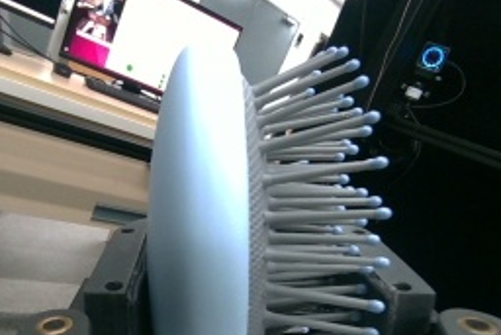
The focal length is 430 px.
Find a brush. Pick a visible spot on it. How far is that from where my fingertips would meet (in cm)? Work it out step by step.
Where the fingertips would meet: at (232, 257), depth ≈ 11.4 cm
Brush: at (257, 265), depth ≈ 7.9 cm
Ahead = object depth − fingertip depth = 7.9 − 11.4 = -3.5 cm
Right of the fingertips ≈ 0.2 cm
Down from the fingertips ≈ -0.1 cm
Distance = √(ahead² + right² + down²) = √((-3.5)² + 0.2² + (-0.1)²) = 3.5 cm
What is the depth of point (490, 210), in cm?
110.2
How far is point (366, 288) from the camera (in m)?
0.088
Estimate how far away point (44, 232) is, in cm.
200.6
